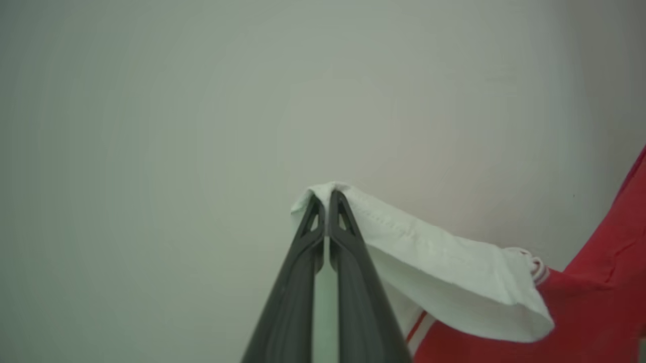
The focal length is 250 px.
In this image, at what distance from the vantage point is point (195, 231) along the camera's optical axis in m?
0.31

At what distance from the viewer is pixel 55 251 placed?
0.26m

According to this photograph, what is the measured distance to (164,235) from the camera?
0.30 m

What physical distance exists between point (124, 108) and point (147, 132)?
0.04 meters

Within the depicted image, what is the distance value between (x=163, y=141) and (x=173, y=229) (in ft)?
0.35

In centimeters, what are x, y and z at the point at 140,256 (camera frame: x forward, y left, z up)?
(28.9, 21.4, -9.7)

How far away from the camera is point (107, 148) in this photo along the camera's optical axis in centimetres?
28.1

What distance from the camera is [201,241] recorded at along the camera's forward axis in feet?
1.03

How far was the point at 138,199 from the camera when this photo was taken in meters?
0.29

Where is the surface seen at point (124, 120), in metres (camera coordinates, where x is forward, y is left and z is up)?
(0.287, 0.232, 0.065)

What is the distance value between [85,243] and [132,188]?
0.08m

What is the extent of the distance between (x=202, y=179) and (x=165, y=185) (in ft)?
0.14

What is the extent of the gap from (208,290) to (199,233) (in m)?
0.08

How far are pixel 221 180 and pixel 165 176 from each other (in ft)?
0.21

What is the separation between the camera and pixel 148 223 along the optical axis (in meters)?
0.29

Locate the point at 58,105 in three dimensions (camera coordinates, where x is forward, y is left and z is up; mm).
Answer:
(264, 295, 80)

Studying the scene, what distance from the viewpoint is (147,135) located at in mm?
293

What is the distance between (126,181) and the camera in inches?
11.31
